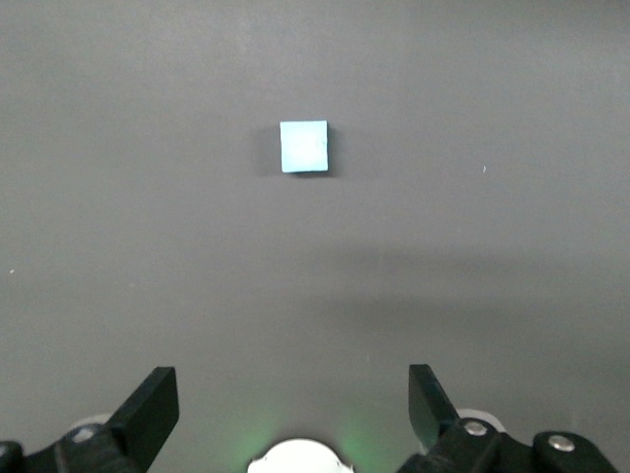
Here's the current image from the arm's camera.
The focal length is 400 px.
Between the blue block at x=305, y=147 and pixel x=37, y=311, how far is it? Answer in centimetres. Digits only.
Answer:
50.7
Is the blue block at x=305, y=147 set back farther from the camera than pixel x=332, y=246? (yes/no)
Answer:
No
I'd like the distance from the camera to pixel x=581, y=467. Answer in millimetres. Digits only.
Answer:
87
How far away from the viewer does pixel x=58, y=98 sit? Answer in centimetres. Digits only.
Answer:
55.2
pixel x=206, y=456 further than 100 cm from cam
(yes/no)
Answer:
No
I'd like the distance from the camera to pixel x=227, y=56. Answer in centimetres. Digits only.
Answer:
53.2
